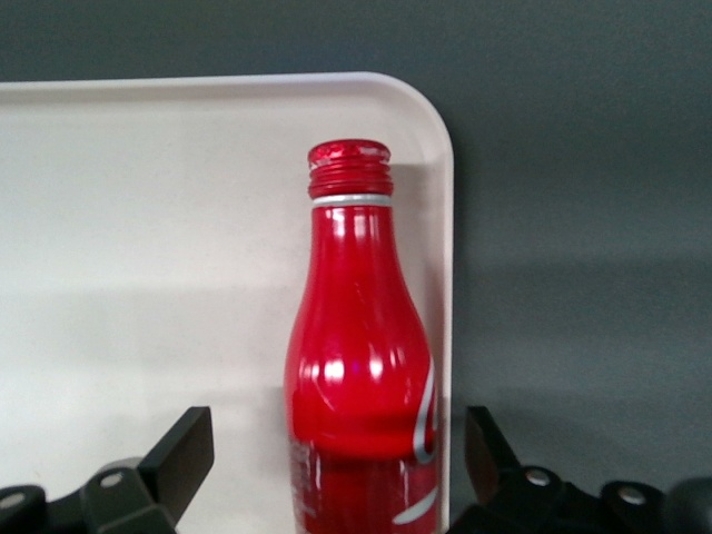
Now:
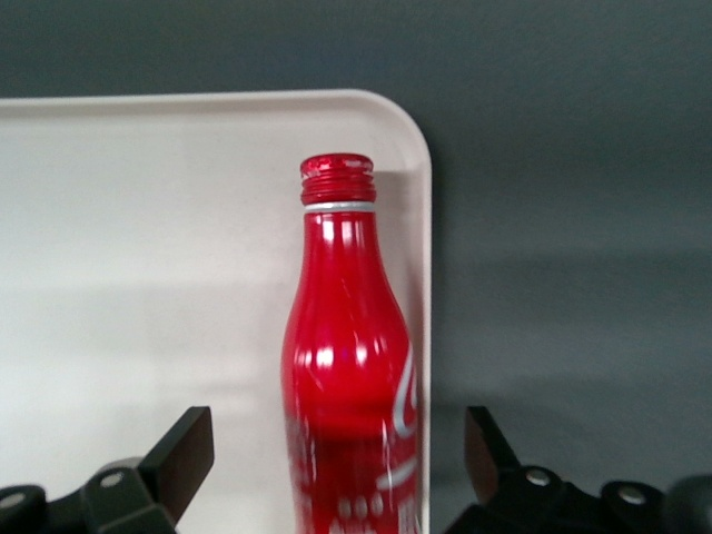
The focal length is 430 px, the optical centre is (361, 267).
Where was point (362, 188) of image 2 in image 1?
[377, 179]
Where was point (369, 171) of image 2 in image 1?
[386, 161]
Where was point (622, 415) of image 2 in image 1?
[669, 441]
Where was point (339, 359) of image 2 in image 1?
[351, 373]
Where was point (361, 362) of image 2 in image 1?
[375, 376]
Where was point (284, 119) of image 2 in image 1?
[290, 107]
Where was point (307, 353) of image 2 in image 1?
[314, 365]
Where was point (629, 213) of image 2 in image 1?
[676, 211]
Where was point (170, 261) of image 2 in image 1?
[164, 263]
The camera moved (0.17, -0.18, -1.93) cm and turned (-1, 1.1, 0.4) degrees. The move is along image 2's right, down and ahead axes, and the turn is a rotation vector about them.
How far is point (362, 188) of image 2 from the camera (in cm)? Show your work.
In image 1: (377, 179)
Lens distortion: small
With the camera's turn undone = (377, 179) rotated by (1, -1.1, -0.4) degrees = (368, 171)
Shift in y = 171 - 188 = -17 px
Pixels from centre = 171 - 267 = -96 px
Depth = (focal length · move down - pixels from centre · move ahead) / shift = (430 · (-0.18) - (-96) · (-1.93)) / (-17) = (-77.4 - 185.28) / (-17) = -262.68 / (-17) = 15.5 cm
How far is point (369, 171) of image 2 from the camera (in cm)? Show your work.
In image 1: (386, 161)
Lens distortion: small
With the camera's turn undone = (386, 161) rotated by (1, -1.1, -0.4) degrees = (377, 153)
Shift in y = 153 - 171 = -18 px
Pixels from centre = 153 - 267 = -114 px
Depth = (focal length · move down - pixels from centre · move ahead) / shift = (430 · (-0.18) - (-114) · (-1.93)) / (-18) = (-77.4 - 220.02) / (-18) = -297.42 / (-18) = 16.5 cm
